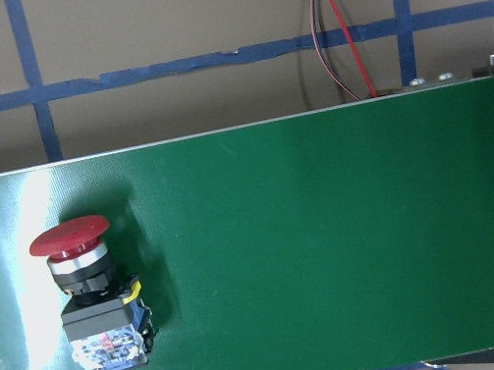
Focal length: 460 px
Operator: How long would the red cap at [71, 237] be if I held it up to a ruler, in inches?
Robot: 1.5 inches
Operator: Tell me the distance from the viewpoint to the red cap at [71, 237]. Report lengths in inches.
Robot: 8.5 inches
